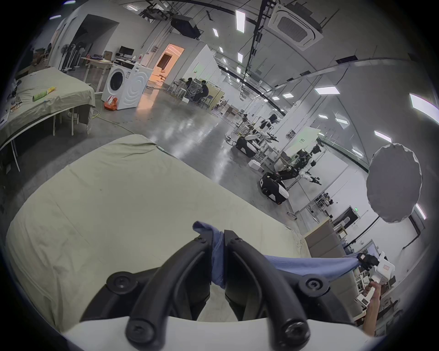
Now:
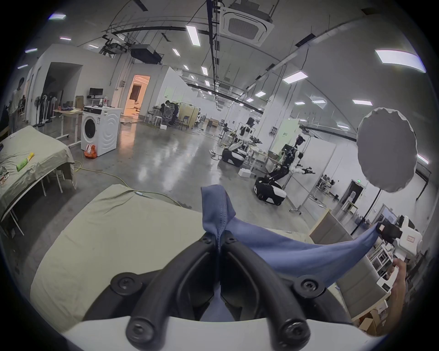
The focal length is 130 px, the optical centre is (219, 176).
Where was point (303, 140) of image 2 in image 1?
[319, 150]
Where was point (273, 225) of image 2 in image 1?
hidden
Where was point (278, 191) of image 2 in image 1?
[282, 191]
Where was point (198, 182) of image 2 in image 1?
[210, 159]
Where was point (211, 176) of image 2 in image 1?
[223, 158]
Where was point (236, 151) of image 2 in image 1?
[251, 142]
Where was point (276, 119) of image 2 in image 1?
[296, 124]
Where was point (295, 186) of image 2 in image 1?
[298, 191]
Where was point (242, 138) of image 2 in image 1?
[261, 132]
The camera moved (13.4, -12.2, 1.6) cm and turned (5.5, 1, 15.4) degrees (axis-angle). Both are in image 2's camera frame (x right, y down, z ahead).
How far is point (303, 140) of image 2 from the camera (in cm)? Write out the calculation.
In image 1: (319, 150)
Lens distortion: too large to triangulate
Depth ≈ 224.4 cm
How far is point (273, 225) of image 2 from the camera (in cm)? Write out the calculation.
In image 1: hidden, so can't triangulate
Depth ≈ 194.3 cm
